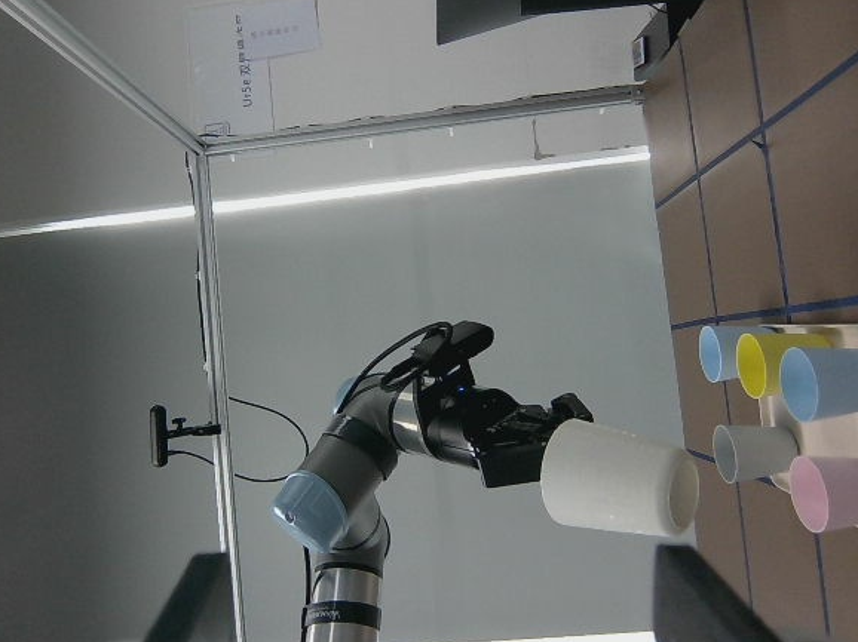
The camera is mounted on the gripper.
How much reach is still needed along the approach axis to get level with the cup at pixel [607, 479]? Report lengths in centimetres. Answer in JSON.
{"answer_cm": 32.6}
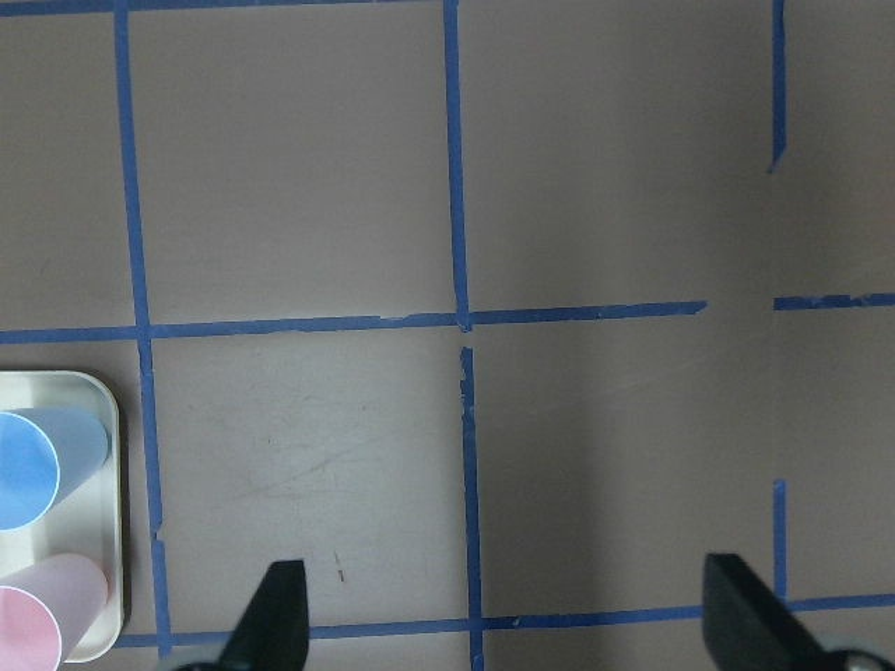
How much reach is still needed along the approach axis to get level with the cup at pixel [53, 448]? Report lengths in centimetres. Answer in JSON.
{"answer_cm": 26.1}
